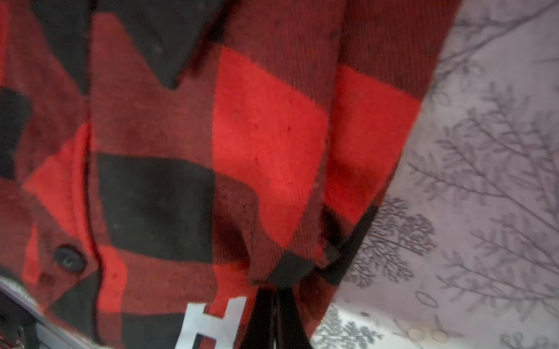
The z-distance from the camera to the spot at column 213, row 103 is 63mm.
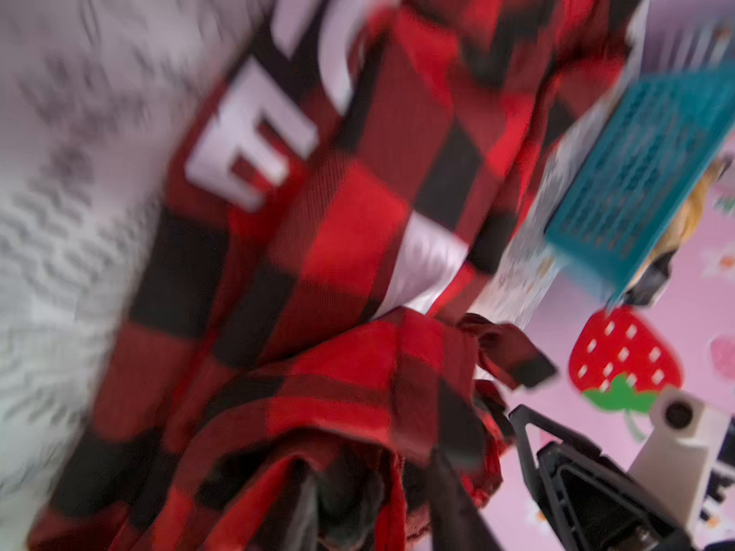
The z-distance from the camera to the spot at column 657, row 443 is 200mm.
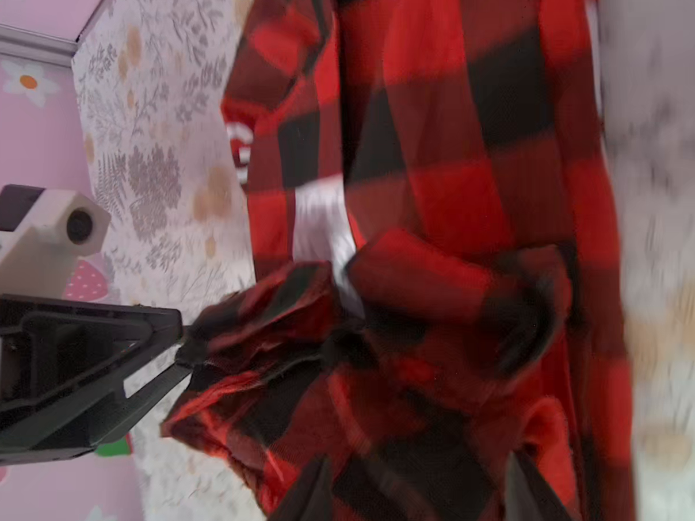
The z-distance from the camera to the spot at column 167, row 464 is 563mm.
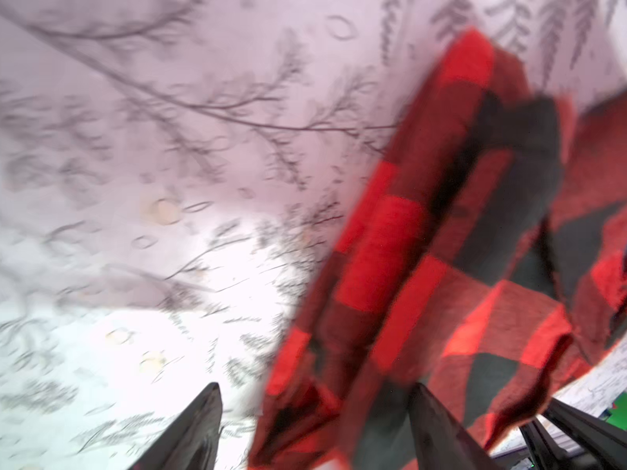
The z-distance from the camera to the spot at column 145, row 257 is 96mm.
